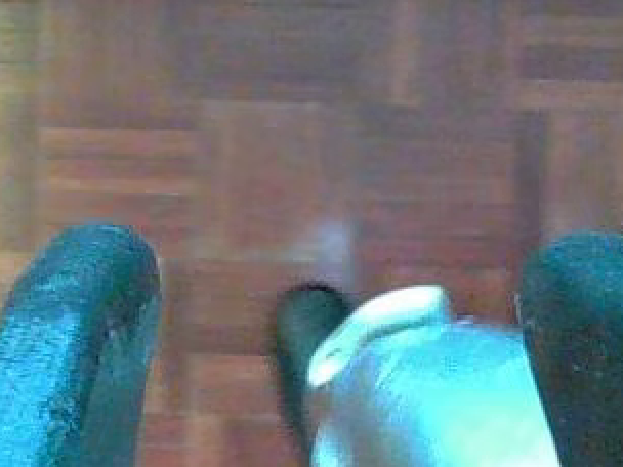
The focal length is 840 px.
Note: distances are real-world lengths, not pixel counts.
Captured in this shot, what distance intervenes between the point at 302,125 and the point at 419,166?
0.10m

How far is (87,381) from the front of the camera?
0.07m

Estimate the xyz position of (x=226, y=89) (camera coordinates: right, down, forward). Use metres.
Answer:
(-0.068, -0.113, 0.645)

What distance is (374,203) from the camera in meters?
0.65

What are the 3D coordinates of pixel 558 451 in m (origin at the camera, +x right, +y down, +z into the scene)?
(0.029, 0.026, 0.097)

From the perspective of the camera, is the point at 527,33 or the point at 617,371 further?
the point at 527,33

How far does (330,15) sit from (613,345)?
591mm

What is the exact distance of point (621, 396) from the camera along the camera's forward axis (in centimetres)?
7.7

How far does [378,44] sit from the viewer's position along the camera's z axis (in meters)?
0.65

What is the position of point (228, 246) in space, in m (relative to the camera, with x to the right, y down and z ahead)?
(-0.067, 0.011, 0.653)

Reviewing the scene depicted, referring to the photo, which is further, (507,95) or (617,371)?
(507,95)

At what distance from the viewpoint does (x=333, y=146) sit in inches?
25.58

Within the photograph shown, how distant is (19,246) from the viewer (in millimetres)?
655

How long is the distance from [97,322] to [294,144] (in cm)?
58.1

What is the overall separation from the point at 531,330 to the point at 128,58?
1.923 feet

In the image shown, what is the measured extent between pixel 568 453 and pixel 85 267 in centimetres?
5.7

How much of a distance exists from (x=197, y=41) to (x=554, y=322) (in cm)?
58.1

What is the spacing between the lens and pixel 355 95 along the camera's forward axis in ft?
2.12

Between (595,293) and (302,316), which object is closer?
(595,293)

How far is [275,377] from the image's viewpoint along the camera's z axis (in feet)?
2.15

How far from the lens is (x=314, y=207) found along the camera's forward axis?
0.65 metres
